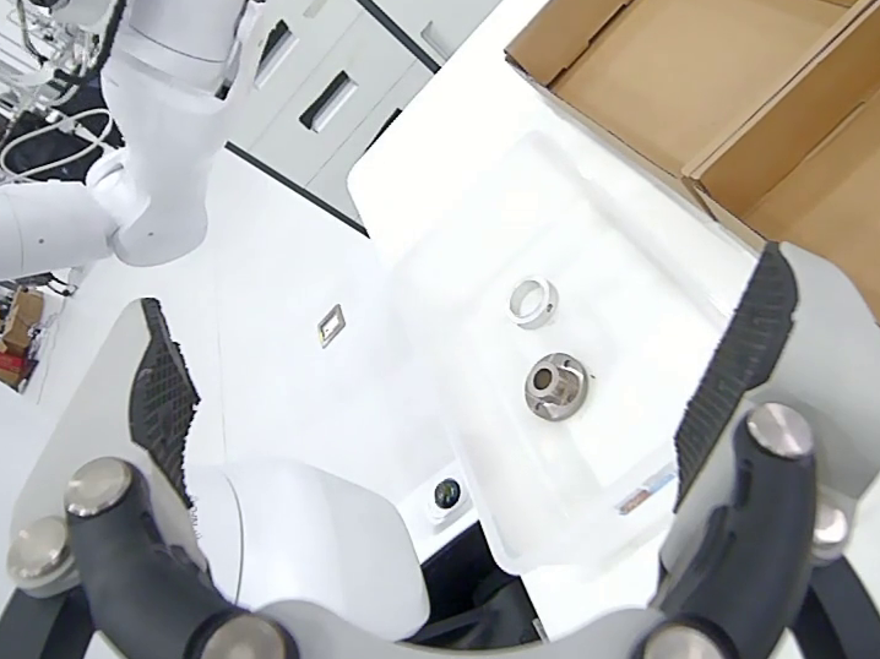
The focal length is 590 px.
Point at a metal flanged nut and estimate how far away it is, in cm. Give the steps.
Pixel: (558, 380)
Opposite edges: (540, 417), (571, 356)
Apparent span = √((571 - 540)² + (417 - 356)²) = 68 px
Real span ≈ 5.5 cm
Depth = focal length × real span / apparent span = 590 × 5.5 / 68 = 47.7 cm
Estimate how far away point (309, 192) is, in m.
1.198
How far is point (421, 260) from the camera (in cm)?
68.6
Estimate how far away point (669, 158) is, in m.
0.515
